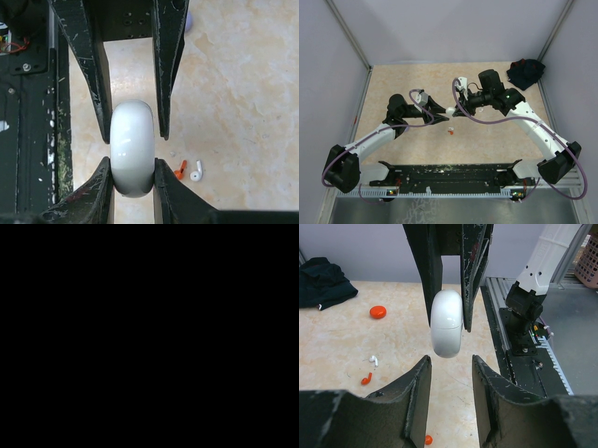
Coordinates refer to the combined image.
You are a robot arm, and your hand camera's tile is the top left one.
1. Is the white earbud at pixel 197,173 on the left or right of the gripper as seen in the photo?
Confirmed: right.
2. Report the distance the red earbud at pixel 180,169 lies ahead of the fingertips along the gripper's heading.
13.3 centimetres forward.
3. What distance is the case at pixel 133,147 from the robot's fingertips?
Looks like 2.7 centimetres.
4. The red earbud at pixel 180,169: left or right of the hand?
Right, I think.
